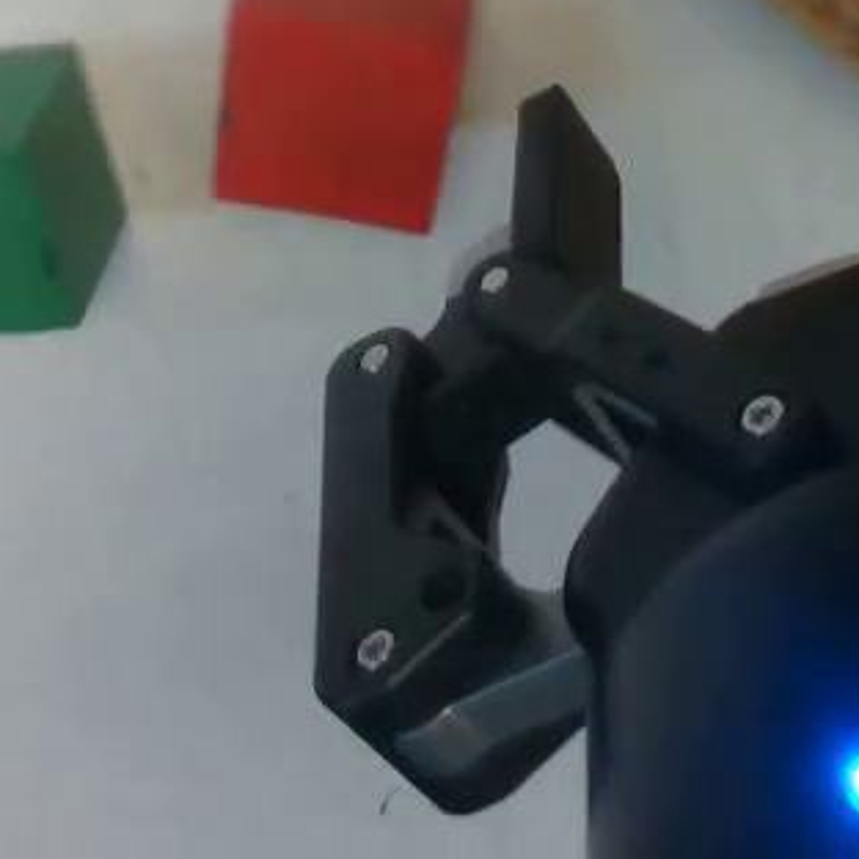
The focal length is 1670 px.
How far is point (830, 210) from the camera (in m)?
0.431
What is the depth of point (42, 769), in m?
0.548
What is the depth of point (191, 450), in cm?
47.4
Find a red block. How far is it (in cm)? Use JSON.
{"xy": [348, 26], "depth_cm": 34.7}
